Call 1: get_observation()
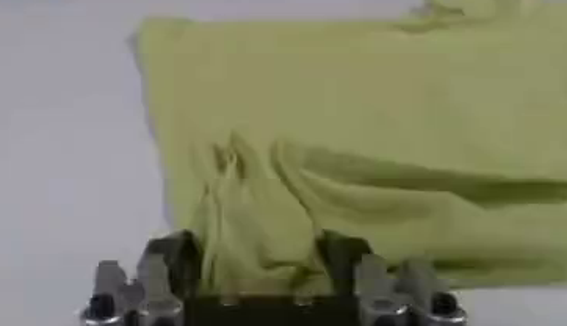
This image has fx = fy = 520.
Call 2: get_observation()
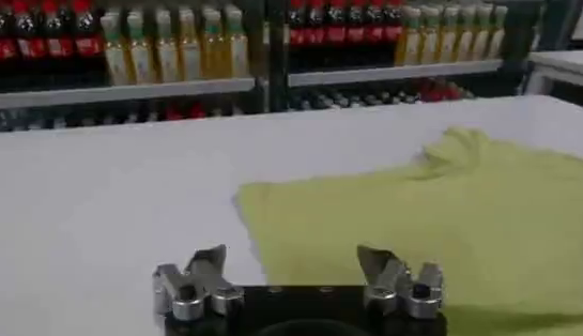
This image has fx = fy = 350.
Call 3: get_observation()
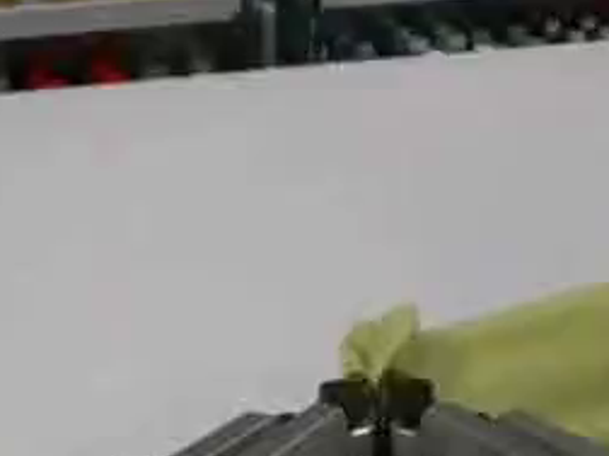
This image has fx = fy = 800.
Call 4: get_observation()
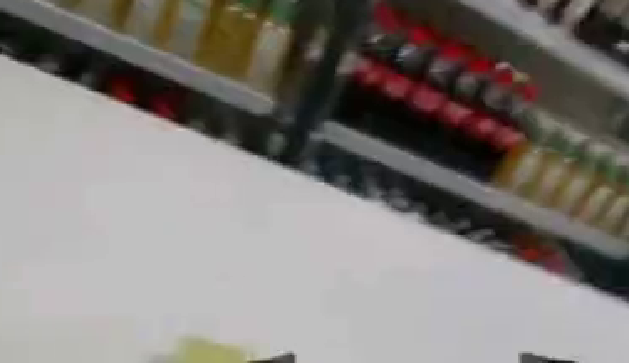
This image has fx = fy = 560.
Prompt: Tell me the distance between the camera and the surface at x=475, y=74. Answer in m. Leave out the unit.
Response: 1.162

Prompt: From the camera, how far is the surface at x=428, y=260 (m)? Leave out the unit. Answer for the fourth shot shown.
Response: 0.564

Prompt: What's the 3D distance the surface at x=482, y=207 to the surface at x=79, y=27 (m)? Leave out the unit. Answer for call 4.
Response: 0.998

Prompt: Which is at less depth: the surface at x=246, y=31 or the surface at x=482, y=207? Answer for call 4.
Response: surface at x=246, y=31

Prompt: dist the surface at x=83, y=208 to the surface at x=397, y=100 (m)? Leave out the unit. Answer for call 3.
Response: 0.238

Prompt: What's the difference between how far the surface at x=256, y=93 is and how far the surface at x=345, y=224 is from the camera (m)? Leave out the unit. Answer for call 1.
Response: 0.101

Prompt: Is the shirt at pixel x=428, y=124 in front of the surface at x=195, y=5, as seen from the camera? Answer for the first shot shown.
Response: Yes

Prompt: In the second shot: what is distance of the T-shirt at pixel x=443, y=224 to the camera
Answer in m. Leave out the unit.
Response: 0.391

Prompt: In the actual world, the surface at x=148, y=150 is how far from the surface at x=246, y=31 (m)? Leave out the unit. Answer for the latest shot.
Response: 0.609

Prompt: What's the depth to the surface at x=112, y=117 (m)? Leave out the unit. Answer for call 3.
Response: 0.533

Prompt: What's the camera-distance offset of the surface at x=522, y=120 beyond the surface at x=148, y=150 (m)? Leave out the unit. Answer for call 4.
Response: 0.682

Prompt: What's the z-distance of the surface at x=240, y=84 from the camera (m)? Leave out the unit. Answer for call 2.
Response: 1.110

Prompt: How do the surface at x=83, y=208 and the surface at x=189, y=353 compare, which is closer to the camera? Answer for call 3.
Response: surface at x=189, y=353

